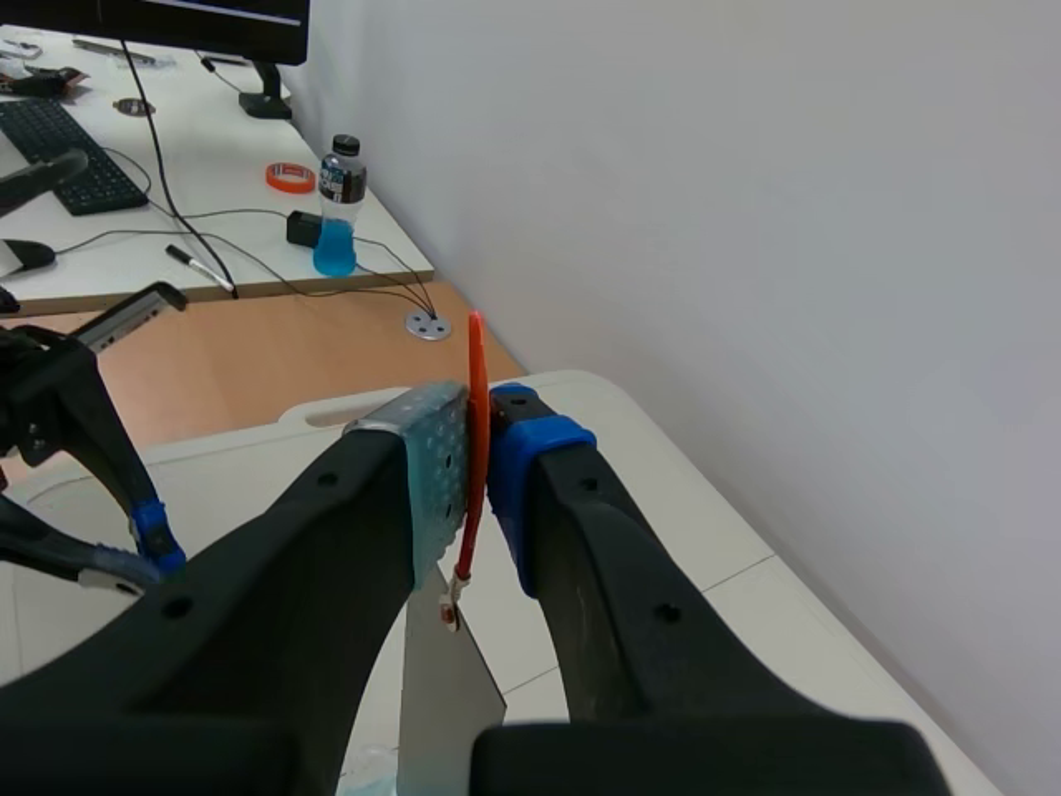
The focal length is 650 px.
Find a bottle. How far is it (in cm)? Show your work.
Position in the image: (343, 174)
Edge pixels: (336, 276), (345, 135)
Span in the image = √((345 − 336)² + (276 − 135)²) = 141 px
True span ≈ 22.8 cm
Depth = focal length × true span ÷ span in the image = 650 × 22.8 ÷ 141 = 105.1 cm
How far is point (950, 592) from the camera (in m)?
0.570
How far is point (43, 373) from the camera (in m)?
0.216
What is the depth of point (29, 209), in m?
0.978
